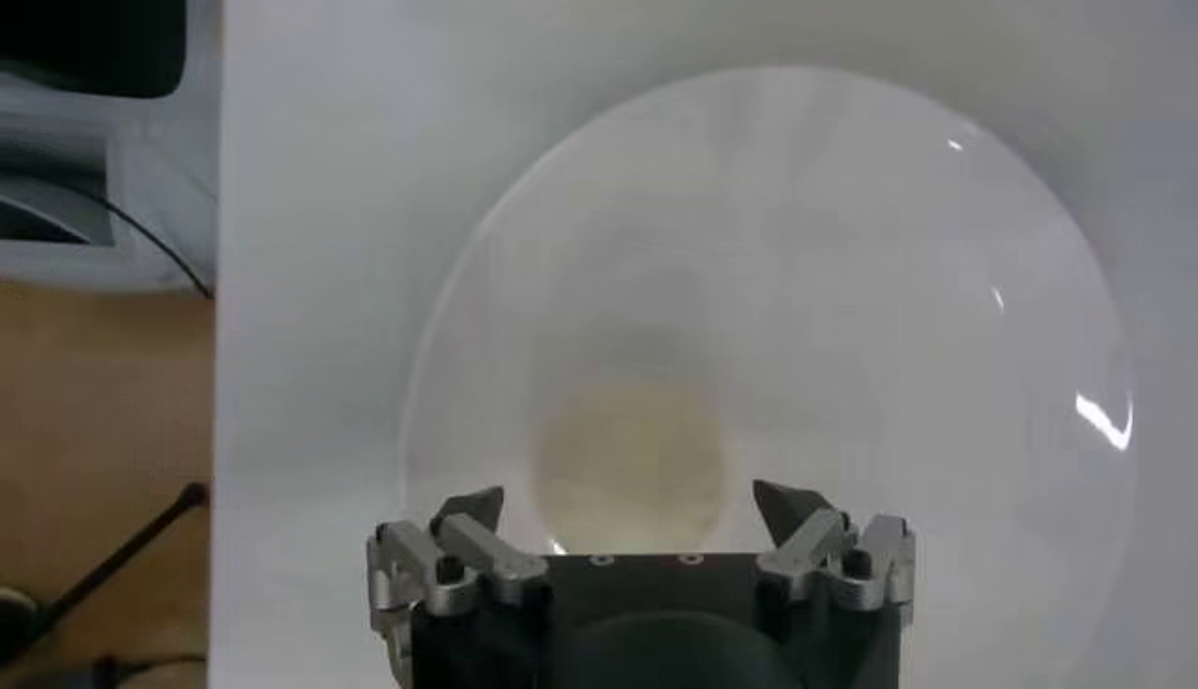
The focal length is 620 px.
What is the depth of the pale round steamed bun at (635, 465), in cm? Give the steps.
Physical size ≈ 8.0 cm
Opposite edges: (537, 468), (722, 464)
Apparent size = sqrt((722 - 537)^2 + (468 - 464)^2) = 185 px
Depth = focal length * physical size / apparent size = 620 * 8.0 / 185 = 26.8 cm
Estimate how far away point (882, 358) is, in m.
0.273
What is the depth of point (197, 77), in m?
0.685
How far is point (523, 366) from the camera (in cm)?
24.5
